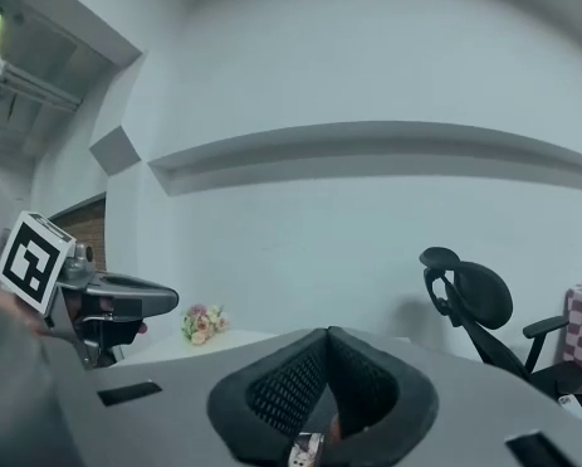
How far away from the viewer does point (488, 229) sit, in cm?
55.5 cm
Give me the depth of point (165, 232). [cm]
97.6 cm
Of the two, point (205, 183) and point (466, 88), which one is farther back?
Point (205, 183)
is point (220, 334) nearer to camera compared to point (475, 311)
No
